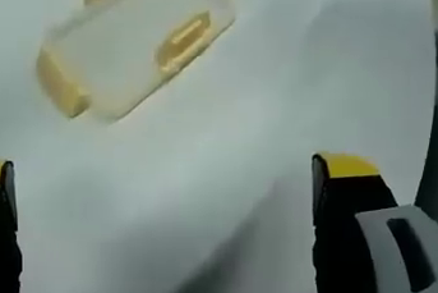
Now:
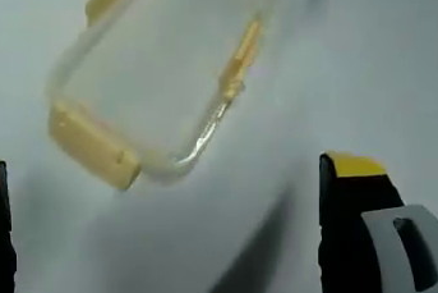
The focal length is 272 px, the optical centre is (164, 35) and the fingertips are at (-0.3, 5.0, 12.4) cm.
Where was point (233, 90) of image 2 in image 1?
[171, 67]
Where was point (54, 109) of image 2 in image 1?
[42, 52]
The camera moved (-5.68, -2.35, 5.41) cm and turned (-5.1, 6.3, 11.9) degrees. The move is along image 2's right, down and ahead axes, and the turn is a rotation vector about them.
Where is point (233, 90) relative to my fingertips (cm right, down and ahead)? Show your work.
Same point in image 1: (171, 67)
Lens distortion: small
With the camera's turn undone = (171, 67) rotated by (5.1, -6.3, -11.9) degrees = (145, 44)
Disparity in x = 145 − 233 = -88 px
Pixels from centre = 145 − 164 = -19 px
Depth = (focal length × move right − pixels from centre × move ahead) / disparity = (272 × (-5.68) − (-19) × 5.41) / (-88) = (-1544.96 − (-102.79)) / (-88) = -1442.17 / (-88) = 16.4 cm
Right of the camera ≈ 4.3 cm
Down from the camera ≈ 3.4 cm
Offset = (right, down, depth) − fingertips = (4.3, 3.4, 16.4) − (-0.3, 5.0, 12.4) = (4.6, -1.6, 4.0) cm
Is that point where the fingertips would close? no
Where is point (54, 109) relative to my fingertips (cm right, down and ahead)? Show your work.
Same point in image 1: (42, 52)
Lens distortion: noticeable, but triangulation still works here
With the camera's turn undone = (42, 52) rotated by (5.1, -6.3, -11.9) degrees = (9, 57)
Disparity in y = 57 − 109 = -52 px
Pixels from centre = 57 − 35 = 22 px
Depth = (focal length × move down − pixels from centre × move ahead) / disparity = (272 × (-2.35) − 22 × 5.41) / (-52) = (-639.2 − 119.02) / (-52) = -758.22 / (-52) = 14.6 cm
Right of the camera ≈ -6.4 cm
Down from the camera ≈ 4.3 cm
Offset = (right, down, depth) − fingertips = (-6.4, 4.3, 14.6) − (-0.3, 5.0, 12.4) = (-6.1, -0.7, 2.2) cm
Is that point where the fingertips would close? no
